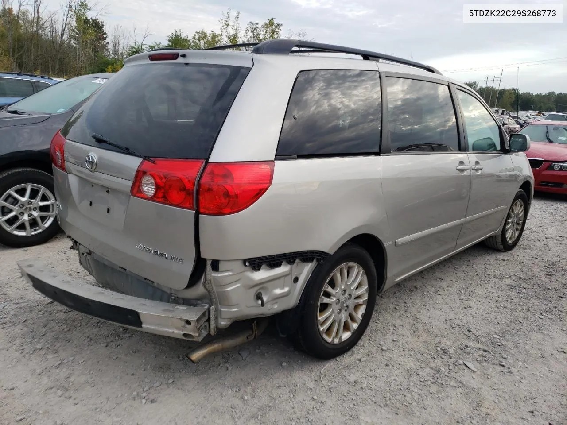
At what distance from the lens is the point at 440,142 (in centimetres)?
346

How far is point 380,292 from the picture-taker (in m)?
3.17

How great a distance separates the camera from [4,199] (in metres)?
4.09

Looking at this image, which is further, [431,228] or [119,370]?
[431,228]

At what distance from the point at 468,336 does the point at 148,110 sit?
8.84 ft

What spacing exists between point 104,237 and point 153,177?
0.58 m

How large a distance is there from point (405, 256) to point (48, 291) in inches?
93.3

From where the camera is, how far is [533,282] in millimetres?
4270

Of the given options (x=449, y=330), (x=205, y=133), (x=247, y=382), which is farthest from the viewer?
(x=449, y=330)

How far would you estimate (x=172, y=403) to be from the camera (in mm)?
2293

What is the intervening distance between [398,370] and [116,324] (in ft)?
5.59

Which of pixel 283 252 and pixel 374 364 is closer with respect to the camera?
pixel 283 252

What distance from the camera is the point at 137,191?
216 centimetres

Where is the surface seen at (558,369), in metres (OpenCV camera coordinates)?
(1.79, 1.03, 2.81)

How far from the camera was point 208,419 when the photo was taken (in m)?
2.19

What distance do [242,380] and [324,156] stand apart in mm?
1389

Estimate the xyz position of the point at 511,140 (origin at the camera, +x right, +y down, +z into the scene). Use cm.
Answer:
(239, -76, 452)

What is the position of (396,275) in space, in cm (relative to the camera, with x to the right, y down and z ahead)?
(84, 46, 319)

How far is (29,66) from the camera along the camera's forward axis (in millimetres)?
23281

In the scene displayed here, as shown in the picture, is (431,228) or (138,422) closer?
(138,422)

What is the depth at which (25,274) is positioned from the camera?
2572mm

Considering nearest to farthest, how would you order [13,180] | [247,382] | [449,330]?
1. [247,382]
2. [449,330]
3. [13,180]

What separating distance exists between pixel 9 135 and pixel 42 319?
6.62 ft
